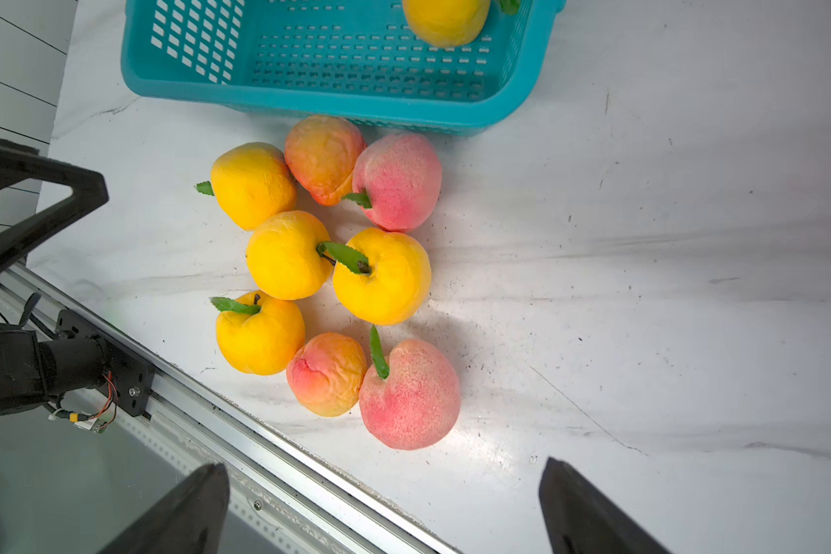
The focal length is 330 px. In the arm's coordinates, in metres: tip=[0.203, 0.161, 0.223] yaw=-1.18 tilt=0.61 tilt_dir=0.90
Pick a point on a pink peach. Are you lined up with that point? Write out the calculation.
Pink peach: pixel (327, 367)
Spot straight below the gripper: (454, 379)
Error right in the picture ≈ -0.100 m
Error up in the picture ≈ 0.006 m
Picture right, in the arm's axes = (cos(yaw), sin(yaw)) = (cos(-1.18), sin(-1.18)) = (0.381, -0.925)
Picture up, in the arm's axes = (-sin(yaw), cos(yaw)) = (0.925, 0.381)
Move = error right × picture right + error up × picture up = -0.100 × (0.381, -0.925) + 0.006 × (0.925, 0.381) = (-0.033, 0.095) m
Target = tip + move = (0.203, 0.161) + (-0.033, 0.095) = (0.170, 0.256) m
Distance to move = √((-0.033)² + 0.095²) = 0.101 m
Lined up (within 0.02 m)? 0.101 ≥ 0.02, so no
